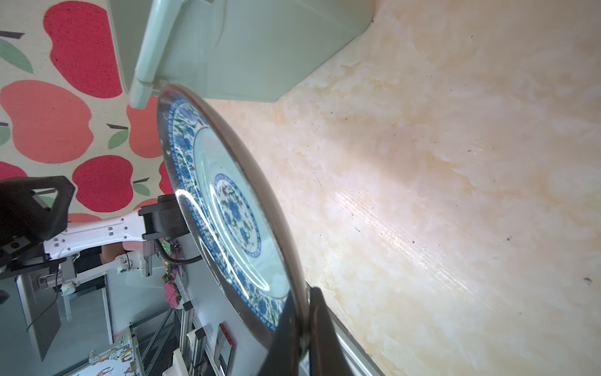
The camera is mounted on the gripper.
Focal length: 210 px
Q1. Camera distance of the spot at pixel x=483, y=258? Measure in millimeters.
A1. 189

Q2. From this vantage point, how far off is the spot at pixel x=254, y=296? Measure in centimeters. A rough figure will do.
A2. 14

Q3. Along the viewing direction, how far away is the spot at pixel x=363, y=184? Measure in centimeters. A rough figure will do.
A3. 26

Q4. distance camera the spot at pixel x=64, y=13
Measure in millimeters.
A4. 440

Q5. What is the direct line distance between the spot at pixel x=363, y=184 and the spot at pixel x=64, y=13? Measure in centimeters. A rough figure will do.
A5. 69

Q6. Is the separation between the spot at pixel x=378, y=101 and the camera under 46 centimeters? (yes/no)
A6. Yes.

